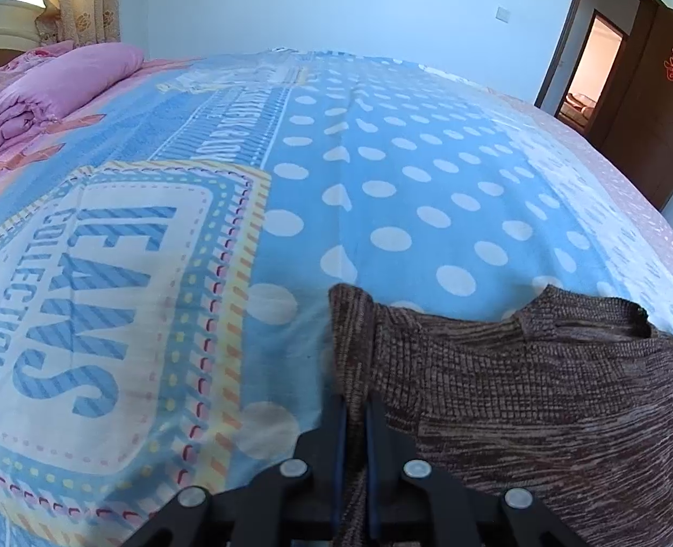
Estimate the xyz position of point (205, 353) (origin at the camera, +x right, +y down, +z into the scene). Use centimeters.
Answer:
(-6.9, 4.0, 15.8)

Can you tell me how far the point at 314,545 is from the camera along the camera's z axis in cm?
9.5

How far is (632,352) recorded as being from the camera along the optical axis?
7.01 inches

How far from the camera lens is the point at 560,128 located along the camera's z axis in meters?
0.79

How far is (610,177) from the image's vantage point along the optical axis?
0.57 m

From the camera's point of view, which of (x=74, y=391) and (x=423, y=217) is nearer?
(x=74, y=391)

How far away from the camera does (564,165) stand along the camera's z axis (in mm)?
489

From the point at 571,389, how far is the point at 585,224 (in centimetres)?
27.9

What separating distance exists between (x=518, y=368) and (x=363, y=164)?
24.2 centimetres

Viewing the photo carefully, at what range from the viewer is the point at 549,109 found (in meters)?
3.14

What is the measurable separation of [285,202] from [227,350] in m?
0.14

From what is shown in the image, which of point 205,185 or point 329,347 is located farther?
point 205,185

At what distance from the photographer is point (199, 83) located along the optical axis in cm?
52.7

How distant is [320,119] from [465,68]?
1837mm

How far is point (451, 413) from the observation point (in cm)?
14.0

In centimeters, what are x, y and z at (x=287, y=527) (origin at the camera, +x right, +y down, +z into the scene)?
(-1.1, 5.3, 5.4)

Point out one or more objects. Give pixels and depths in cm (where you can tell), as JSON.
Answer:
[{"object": "polka-dot bedspread", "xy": [391, 196], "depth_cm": 28.9}, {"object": "folded pink quilt", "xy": [36, 99]}, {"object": "brown knit garment", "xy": [551, 412], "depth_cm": 14.4}, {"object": "open door", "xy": [671, 94]}]
